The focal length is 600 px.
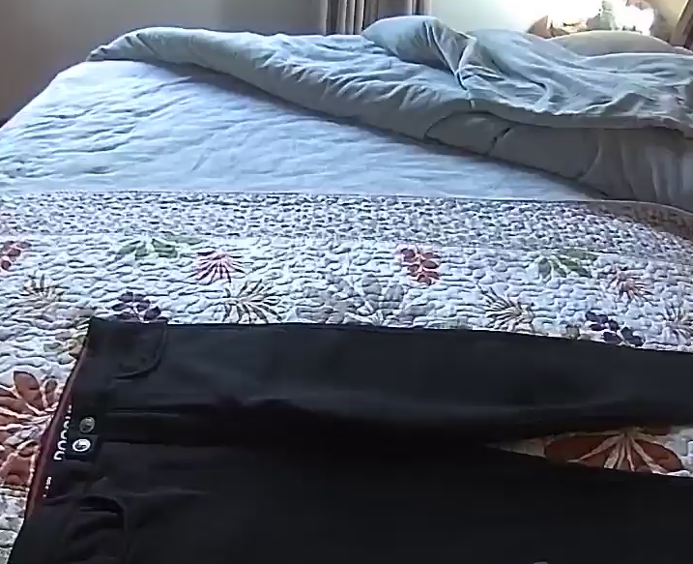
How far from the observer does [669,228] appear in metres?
1.003

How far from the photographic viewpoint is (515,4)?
2.135 metres

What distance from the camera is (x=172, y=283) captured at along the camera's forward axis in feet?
2.466

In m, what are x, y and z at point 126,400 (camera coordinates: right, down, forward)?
(-0.220, 0.114, 0.555)

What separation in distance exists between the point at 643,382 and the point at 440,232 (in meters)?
0.398

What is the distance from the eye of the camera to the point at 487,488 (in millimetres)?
520

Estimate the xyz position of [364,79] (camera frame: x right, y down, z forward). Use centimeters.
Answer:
(5.2, -47.6, 134.0)

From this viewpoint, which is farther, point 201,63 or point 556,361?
point 201,63

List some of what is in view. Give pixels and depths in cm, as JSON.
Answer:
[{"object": "crumpled grey duvet", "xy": [562, 99], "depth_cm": 114.0}]

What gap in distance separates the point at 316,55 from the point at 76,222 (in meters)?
0.857

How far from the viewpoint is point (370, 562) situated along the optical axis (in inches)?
17.47

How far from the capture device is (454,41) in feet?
4.561

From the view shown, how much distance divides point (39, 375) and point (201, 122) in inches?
34.05

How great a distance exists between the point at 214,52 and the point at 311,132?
1.471 feet

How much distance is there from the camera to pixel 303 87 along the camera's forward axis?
4.514ft

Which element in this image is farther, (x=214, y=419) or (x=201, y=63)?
(x=201, y=63)

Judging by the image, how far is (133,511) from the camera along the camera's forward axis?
1.468 ft

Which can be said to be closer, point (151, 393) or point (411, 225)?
point (151, 393)
